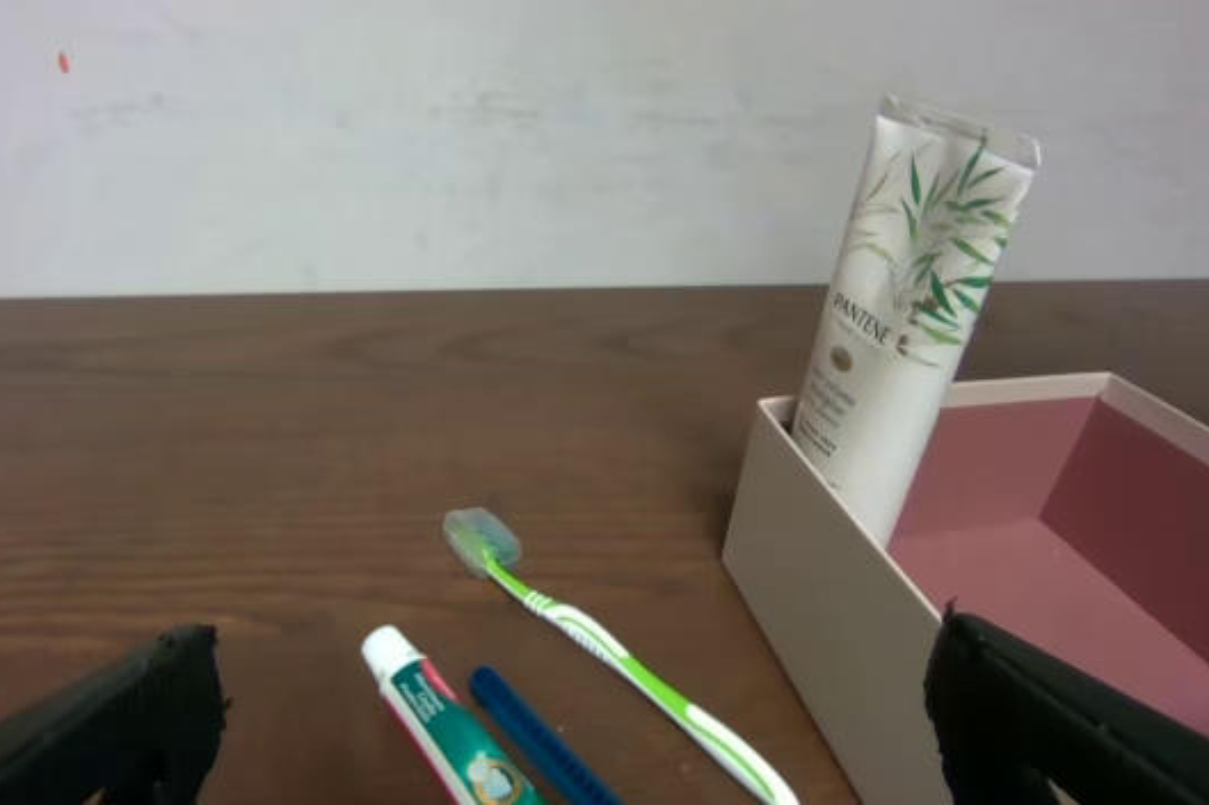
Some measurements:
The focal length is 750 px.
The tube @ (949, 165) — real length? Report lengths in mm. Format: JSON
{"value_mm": 129}
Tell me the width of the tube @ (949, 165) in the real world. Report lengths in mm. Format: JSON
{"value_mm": 51}
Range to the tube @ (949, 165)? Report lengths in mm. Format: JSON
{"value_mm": 228}
